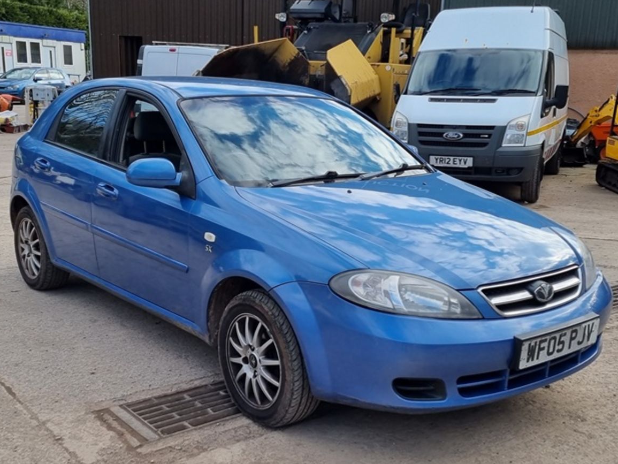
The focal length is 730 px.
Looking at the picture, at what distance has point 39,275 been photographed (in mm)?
5343

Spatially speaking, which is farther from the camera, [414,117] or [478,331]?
[414,117]

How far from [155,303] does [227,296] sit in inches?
26.6

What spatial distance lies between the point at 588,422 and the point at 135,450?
2.16 m

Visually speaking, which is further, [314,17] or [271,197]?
[314,17]

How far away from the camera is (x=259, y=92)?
4592mm

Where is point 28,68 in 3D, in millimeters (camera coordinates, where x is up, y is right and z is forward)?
(6368, -10966, 28719)

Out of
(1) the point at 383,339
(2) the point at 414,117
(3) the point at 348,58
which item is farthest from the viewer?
(3) the point at 348,58

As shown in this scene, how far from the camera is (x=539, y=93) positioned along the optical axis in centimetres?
994

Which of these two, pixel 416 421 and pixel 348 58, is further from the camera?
pixel 348 58

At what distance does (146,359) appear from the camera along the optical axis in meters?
4.20

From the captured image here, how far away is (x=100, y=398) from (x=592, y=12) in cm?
1709

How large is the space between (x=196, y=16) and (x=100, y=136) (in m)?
17.2

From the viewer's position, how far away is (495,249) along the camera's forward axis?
132 inches

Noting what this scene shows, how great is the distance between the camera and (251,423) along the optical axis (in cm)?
344

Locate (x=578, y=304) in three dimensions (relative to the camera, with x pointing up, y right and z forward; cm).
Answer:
(-34, 126, 339)

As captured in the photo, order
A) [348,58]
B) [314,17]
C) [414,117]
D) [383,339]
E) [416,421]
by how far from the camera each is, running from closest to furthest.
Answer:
[383,339] → [416,421] → [414,117] → [348,58] → [314,17]

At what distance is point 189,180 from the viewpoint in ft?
12.6

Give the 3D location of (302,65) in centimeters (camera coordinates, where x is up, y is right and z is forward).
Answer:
(271, -11, 1202)

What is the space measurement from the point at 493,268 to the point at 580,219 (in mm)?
6198

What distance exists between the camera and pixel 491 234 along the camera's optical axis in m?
3.51

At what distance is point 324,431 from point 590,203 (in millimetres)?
7848

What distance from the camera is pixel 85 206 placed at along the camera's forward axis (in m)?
4.64
